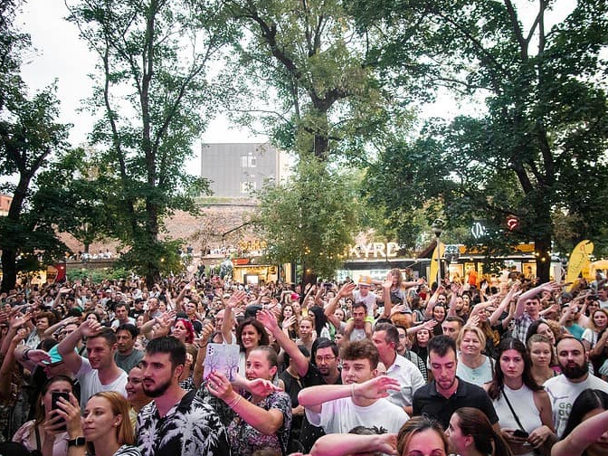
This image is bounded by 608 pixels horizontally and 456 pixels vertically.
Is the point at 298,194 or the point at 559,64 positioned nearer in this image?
the point at 559,64

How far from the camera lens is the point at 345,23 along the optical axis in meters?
22.7

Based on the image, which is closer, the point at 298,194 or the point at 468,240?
the point at 468,240

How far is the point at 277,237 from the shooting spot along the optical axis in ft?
65.3

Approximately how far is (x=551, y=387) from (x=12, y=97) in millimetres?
24776

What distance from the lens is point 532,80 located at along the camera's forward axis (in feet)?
48.1

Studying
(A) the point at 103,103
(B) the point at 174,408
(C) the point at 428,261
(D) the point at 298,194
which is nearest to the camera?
(B) the point at 174,408

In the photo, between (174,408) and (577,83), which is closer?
(174,408)

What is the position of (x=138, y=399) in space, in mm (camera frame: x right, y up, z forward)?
(-1581, -1645, 4059)

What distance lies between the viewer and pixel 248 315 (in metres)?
6.63

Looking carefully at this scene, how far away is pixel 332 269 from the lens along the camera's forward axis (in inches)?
760

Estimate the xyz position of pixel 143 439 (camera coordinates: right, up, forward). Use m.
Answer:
(-1.09, -1.43, 2.86)

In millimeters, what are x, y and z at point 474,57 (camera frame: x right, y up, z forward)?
(6582, 6563, 16582)

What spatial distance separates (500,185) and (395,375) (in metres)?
14.3

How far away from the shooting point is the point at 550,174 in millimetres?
15451

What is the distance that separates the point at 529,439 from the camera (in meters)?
3.29

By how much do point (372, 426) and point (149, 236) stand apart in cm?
2182

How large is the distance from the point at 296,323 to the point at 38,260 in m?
18.4

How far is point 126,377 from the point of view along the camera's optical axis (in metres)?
4.65

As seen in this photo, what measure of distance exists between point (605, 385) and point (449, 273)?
27425 mm

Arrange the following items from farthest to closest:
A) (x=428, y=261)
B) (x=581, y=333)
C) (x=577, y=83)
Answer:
(x=428, y=261) > (x=577, y=83) > (x=581, y=333)

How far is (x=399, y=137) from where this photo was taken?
2280cm

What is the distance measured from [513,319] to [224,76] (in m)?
23.5
